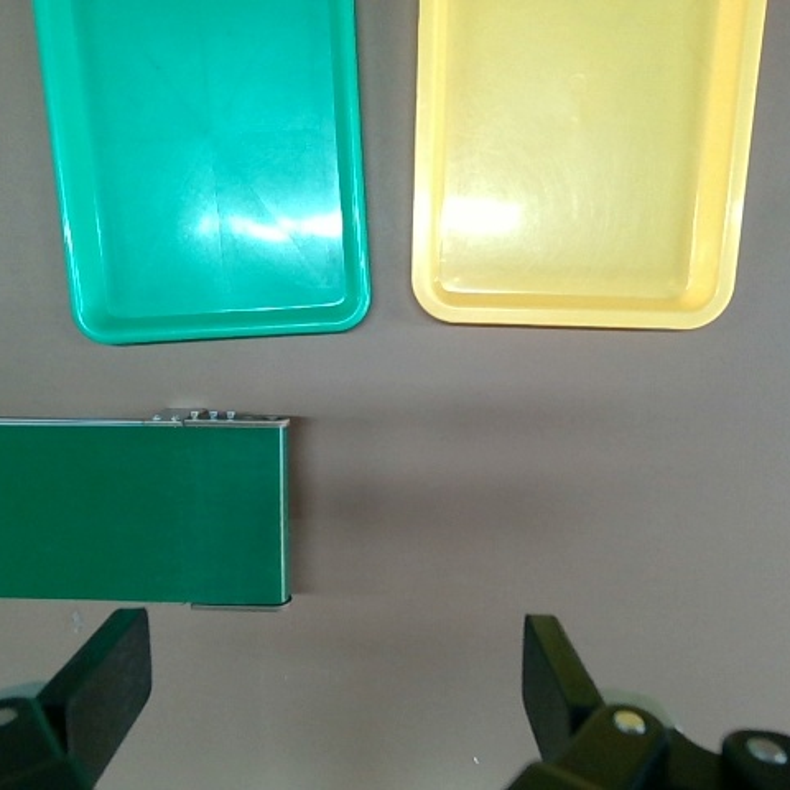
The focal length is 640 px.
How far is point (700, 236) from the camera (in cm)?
53.3
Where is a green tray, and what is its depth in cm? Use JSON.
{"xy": [206, 135], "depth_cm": 53.4}
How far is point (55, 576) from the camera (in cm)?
52.3
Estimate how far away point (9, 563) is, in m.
0.522
